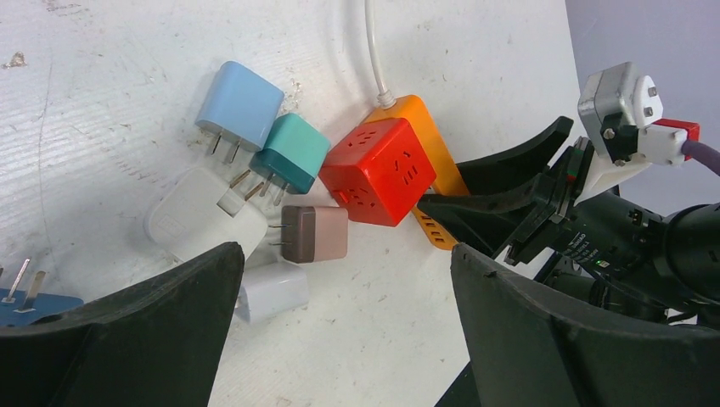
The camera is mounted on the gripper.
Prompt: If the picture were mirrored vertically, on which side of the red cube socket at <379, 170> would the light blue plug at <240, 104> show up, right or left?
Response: Left.

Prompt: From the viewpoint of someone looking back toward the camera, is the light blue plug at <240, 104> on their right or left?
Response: Right.

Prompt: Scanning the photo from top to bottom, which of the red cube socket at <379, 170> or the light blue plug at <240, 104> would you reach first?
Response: The light blue plug.

